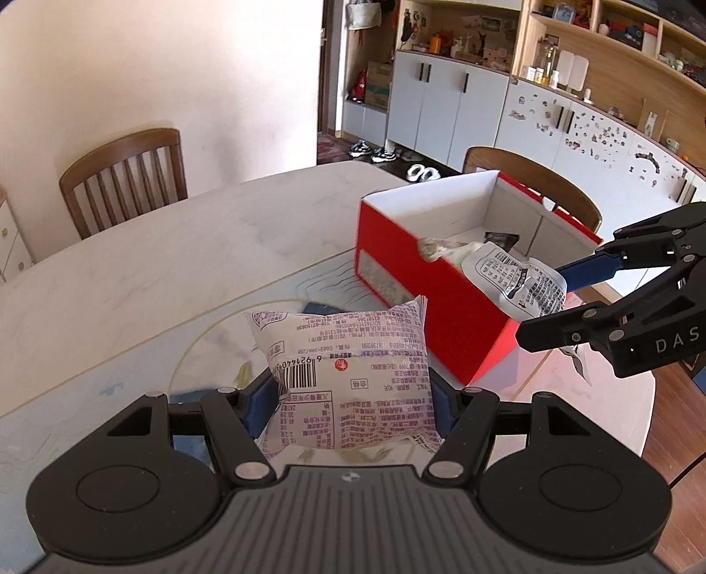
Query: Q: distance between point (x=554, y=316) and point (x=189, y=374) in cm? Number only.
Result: 31.9
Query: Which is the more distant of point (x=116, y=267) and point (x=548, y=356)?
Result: point (x=116, y=267)
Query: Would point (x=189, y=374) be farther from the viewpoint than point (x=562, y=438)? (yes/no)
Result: Yes.
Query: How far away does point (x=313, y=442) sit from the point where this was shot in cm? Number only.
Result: 10.7
